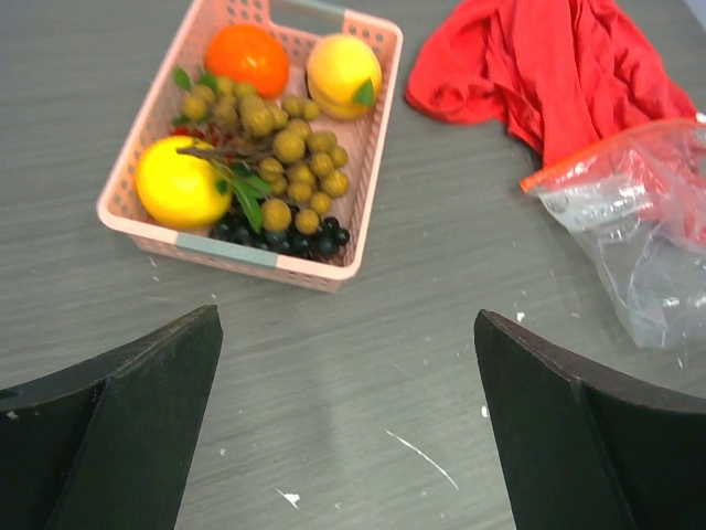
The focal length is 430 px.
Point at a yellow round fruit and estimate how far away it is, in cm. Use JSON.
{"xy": [180, 188], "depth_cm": 35.3}
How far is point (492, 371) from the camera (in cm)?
13.1
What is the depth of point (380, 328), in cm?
41.9
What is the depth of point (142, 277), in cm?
39.9
